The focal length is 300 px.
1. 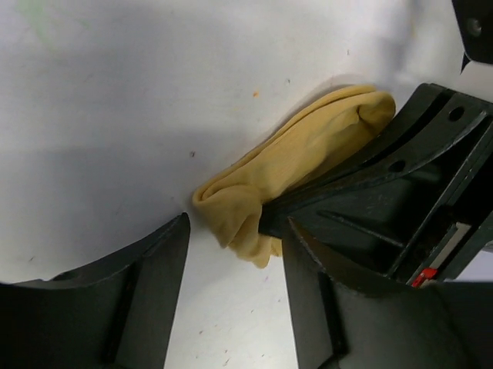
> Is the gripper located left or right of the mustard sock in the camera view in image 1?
left
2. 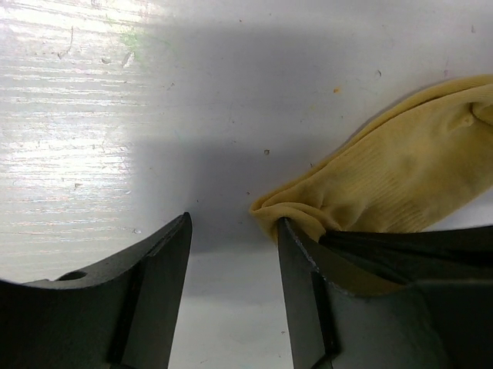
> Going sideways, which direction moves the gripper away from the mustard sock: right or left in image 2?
left
